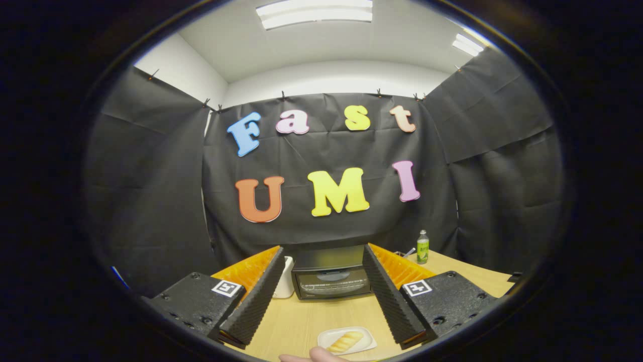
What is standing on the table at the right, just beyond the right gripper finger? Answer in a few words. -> A green bottle
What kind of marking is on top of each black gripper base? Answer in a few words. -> A square black-and-white marker
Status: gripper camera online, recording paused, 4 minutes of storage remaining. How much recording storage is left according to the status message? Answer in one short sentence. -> There are 4 minutes of storage remaining.
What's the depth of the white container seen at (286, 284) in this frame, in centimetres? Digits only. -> 46.9
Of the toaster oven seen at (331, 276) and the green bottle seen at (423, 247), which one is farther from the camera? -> green bottle
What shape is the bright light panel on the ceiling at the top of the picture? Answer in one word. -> Rectangular
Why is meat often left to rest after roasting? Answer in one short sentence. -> Resting helps the meat keep its juices when it is cut.
